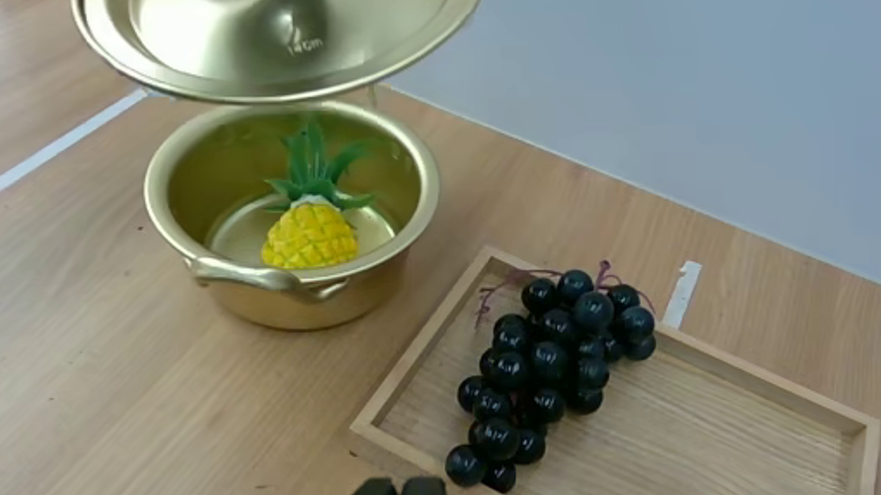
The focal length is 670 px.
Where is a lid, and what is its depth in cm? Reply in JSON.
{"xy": [175, 2], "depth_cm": 27.3}
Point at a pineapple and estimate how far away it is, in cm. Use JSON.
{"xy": [310, 236], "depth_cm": 38.9}
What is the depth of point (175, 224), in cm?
35.4
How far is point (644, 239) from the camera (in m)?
0.495
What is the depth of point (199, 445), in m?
0.353
